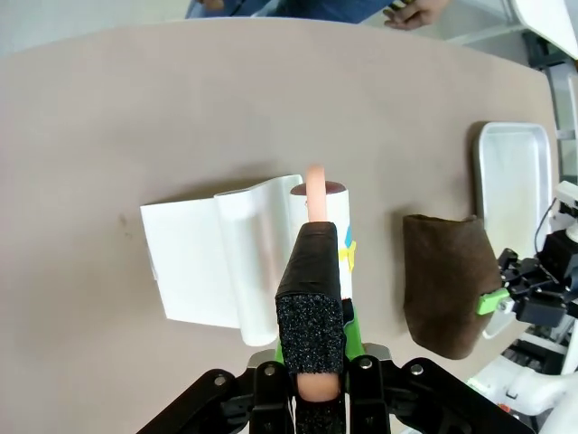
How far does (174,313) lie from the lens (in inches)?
10.55

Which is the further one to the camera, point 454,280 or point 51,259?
point 454,280

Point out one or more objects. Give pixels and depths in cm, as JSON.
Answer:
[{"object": "cloth", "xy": [447, 281], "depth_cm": 31.8}]

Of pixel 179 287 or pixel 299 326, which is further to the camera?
pixel 179 287

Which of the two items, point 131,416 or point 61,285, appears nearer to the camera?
point 61,285

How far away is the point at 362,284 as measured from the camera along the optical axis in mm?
368

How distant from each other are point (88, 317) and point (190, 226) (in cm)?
13.2

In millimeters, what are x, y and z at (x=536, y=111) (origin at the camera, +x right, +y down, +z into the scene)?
(539, -241, 543)

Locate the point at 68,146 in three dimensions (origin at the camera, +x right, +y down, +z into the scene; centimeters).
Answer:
(-18.2, -6.2, 22.2)

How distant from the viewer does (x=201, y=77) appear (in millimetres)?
264

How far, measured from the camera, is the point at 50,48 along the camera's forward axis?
0.653 feet

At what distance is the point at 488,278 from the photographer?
29.3cm

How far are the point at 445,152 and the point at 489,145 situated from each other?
0.410ft

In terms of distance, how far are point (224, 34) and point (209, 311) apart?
245 mm

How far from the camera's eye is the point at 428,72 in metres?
0.38

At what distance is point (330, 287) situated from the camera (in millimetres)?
116

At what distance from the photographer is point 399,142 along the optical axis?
368 millimetres

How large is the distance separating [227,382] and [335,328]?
0.141 feet
